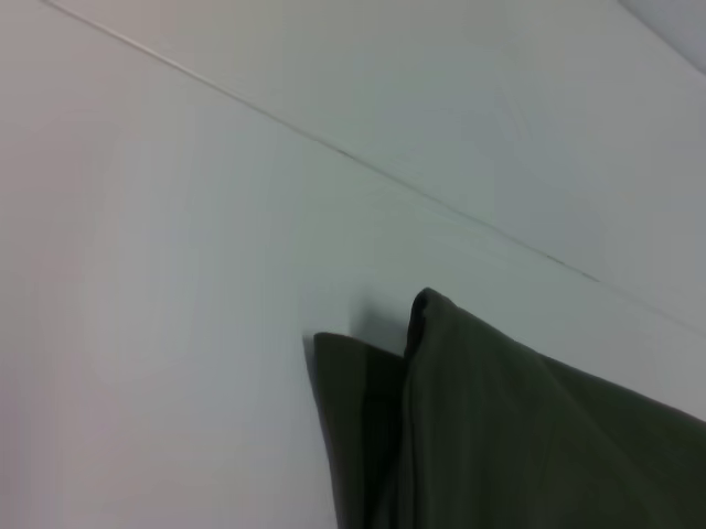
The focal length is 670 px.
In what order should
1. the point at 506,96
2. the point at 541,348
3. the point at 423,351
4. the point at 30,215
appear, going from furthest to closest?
the point at 506,96
the point at 541,348
the point at 423,351
the point at 30,215

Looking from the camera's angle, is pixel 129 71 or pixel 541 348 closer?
pixel 129 71

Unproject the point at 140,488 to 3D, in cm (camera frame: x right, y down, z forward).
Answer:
(-5.3, 5.7, 17.5)

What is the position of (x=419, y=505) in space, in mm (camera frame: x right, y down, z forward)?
(24, 77, 220)

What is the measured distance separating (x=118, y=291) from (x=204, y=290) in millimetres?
29

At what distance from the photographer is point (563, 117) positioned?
21.10 inches

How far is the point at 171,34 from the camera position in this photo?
0.291 metres

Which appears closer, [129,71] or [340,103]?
[129,71]

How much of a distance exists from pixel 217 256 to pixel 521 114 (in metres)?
0.323

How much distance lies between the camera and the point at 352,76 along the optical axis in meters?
0.368

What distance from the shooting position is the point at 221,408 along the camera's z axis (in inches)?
7.97

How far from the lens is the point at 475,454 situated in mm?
252

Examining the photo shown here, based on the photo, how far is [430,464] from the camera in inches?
9.13

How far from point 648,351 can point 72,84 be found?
1.097 ft

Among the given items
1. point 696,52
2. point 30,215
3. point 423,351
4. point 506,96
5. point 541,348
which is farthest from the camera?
point 696,52

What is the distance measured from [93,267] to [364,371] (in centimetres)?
9.8

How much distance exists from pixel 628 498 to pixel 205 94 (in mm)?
255

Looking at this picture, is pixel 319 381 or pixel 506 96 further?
pixel 506 96

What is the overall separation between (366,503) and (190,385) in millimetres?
67

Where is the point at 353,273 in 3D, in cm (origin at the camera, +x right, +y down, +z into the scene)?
(0.3, 0.2, 27.4)

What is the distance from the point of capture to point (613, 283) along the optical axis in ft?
1.378

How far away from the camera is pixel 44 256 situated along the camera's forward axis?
19.6cm

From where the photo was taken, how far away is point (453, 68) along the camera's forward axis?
0.459 metres
